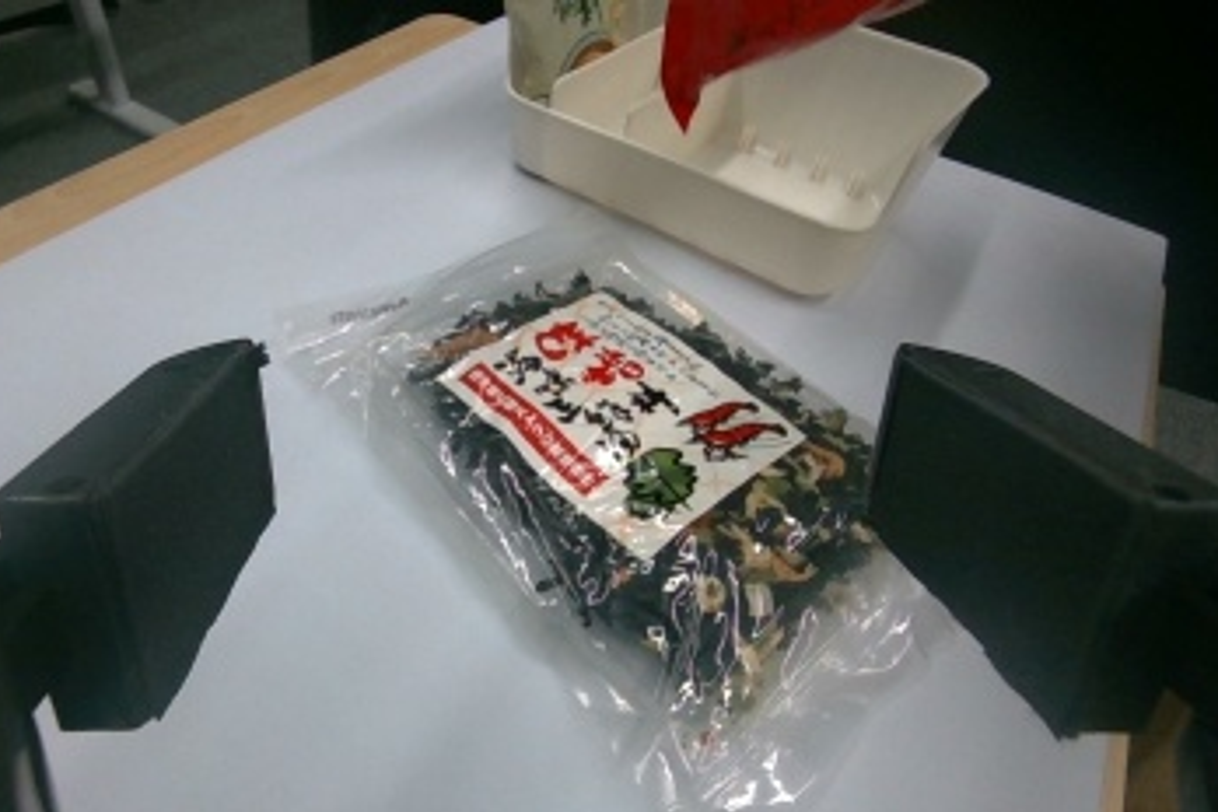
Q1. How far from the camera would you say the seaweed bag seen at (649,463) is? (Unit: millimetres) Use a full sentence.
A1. The distance between the lens and the seaweed bag seen at (649,463) is 290 millimetres.

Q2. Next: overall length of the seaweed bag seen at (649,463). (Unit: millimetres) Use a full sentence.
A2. The overall length of the seaweed bag seen at (649,463) works out to 266 millimetres.

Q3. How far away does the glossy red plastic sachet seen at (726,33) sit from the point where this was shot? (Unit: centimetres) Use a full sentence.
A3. Along the camera's viewing axis, the glossy red plastic sachet seen at (726,33) is 24 centimetres out.

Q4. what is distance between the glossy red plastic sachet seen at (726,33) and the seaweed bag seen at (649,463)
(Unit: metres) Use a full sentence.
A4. The distance of the glossy red plastic sachet seen at (726,33) from the seaweed bag seen at (649,463) is about 0.15 metres.

